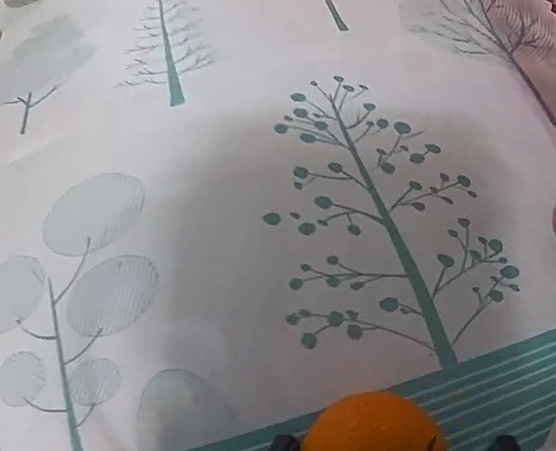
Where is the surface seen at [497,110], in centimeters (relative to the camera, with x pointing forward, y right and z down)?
(17.6, 9.4, -5.7)

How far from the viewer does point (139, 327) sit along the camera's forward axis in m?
0.139

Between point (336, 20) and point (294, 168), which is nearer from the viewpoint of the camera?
point (294, 168)

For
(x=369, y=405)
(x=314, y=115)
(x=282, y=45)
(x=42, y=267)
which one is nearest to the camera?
(x=369, y=405)

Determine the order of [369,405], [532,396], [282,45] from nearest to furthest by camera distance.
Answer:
[369,405]
[532,396]
[282,45]

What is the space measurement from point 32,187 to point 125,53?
7.9cm

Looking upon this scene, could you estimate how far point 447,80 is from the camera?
18.4 centimetres

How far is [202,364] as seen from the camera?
0.132 meters

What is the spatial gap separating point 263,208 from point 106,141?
7.8 cm

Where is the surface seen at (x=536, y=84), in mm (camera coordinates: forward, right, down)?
(186, 123, -80)

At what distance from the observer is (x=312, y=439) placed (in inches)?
3.89

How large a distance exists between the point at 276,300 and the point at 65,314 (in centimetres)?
7.8

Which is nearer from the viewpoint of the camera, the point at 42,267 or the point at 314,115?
the point at 42,267

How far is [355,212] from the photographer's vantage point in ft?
0.503

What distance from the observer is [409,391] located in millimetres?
125

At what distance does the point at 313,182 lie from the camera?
15.9cm

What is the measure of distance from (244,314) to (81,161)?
0.099 metres

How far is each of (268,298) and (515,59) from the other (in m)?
0.176

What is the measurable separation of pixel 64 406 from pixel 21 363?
1.01 inches

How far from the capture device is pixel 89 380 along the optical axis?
0.132 metres

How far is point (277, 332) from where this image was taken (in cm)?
13.5

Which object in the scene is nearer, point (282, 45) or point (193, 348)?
point (193, 348)

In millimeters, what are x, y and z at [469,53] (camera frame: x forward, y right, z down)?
(194, 88, -92)
